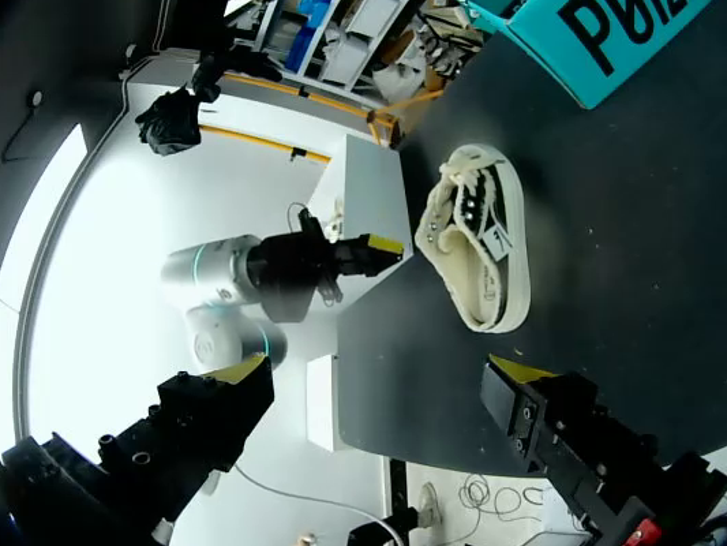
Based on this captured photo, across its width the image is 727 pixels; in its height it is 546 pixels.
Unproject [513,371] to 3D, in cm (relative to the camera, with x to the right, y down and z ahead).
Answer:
(5.2, 3.5, 8.7)

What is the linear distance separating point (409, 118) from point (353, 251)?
219.3cm

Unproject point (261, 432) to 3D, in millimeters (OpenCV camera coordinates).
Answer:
(-579, 888, 1362)

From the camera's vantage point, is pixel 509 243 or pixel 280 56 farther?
pixel 280 56

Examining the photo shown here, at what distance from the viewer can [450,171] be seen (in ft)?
1.038

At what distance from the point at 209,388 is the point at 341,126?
95.03 inches

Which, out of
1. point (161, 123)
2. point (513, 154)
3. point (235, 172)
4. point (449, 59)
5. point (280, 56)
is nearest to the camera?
point (513, 154)

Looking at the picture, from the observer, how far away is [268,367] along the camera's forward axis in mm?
124

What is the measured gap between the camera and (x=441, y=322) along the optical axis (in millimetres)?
423

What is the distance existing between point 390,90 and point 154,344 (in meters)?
2.648

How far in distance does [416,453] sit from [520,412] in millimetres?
423

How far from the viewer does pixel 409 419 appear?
444 mm

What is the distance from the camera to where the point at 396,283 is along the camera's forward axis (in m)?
0.567

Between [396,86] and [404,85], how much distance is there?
8.3cm

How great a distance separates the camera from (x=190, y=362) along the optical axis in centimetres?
133.6

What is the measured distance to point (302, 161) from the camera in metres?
2.075

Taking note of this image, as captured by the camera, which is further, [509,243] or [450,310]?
[450,310]

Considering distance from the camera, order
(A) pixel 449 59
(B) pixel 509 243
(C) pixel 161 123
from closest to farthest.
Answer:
(B) pixel 509 243, (C) pixel 161 123, (A) pixel 449 59

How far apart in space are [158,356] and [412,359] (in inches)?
58.76

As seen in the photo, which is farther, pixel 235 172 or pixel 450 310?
pixel 235 172

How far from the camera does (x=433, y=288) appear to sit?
45.5 centimetres

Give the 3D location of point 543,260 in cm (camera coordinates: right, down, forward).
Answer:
(19.8, -1.3, 27.3)

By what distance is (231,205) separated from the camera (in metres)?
1.746
